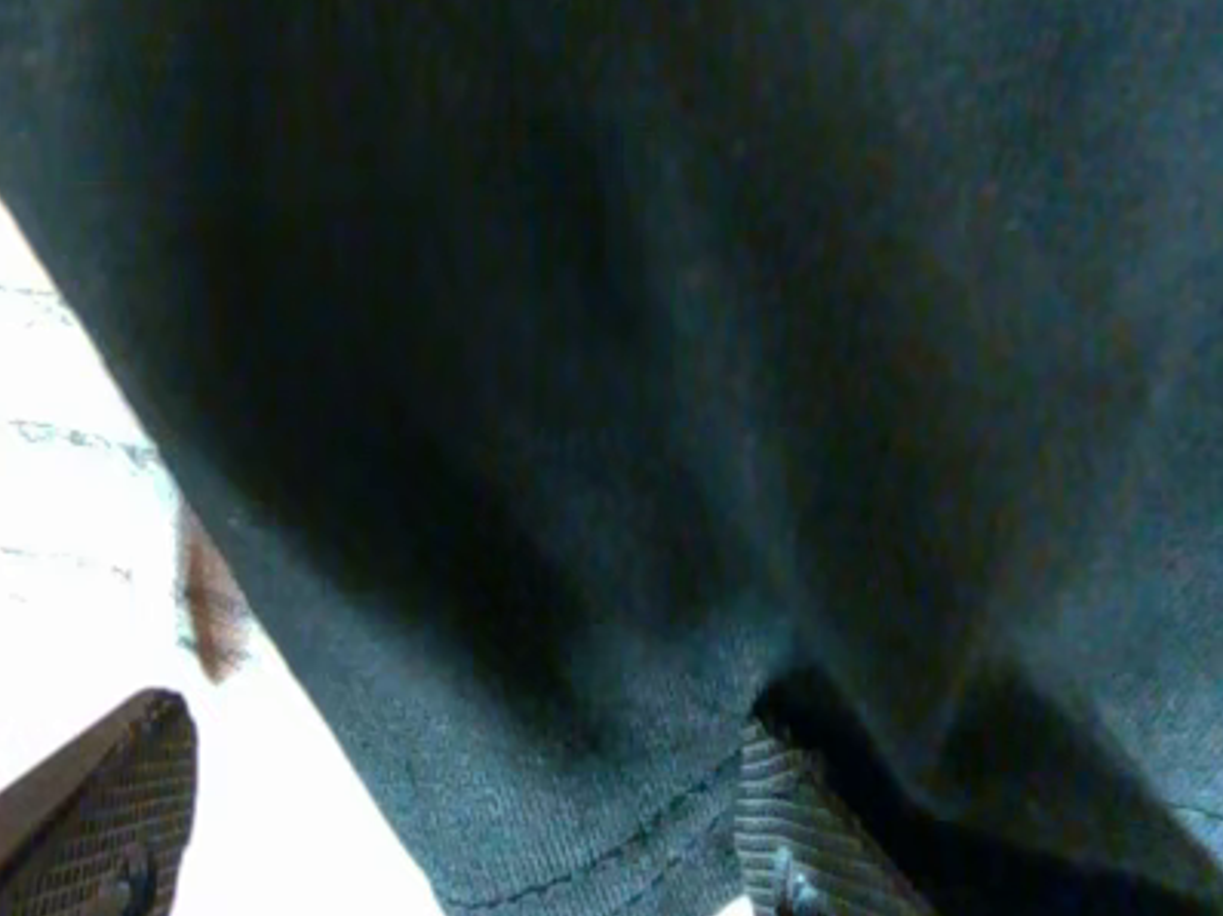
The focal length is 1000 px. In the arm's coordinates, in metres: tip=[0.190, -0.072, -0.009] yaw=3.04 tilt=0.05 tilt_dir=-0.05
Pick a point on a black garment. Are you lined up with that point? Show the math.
Black garment: pixel (742, 238)
Spot straight below the gripper: (466, 746)
Offset right in the picture: about 0.019 m
Offset up in the picture: about 0.051 m
Picture right, in the arm's axes = (cos(yaw), sin(yaw)) = (cos(3.04), sin(3.04)) = (-0.995, 0.101)
Picture up, in the arm's axes = (-sin(yaw), cos(yaw)) = (-0.101, -0.995)
Move = offset right * picture right + offset up * picture up = 0.019 * (-0.995, 0.101) + 0.051 * (-0.101, -0.995) = (-0.024, -0.049) m
New position = tip + move = (0.190, -0.072) + (-0.024, -0.049) = (0.166, -0.121) m
Distance to move = sqrt((-0.024)^2 + (-0.049)^2) = 0.055 m
Lined up (within 0.02 m)? 0.055 >= 0.02, so no
